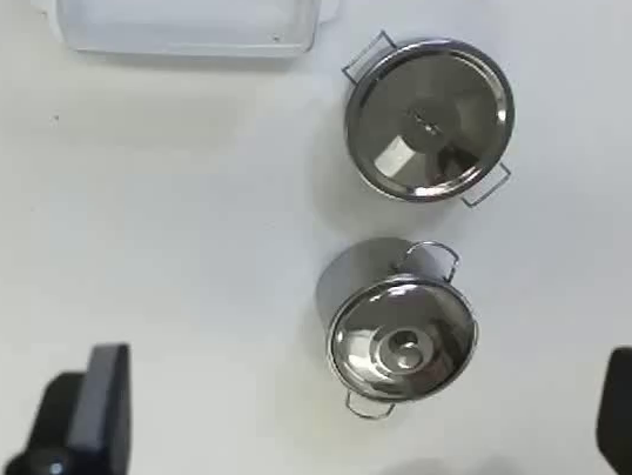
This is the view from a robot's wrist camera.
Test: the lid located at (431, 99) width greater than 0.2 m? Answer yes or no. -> No.
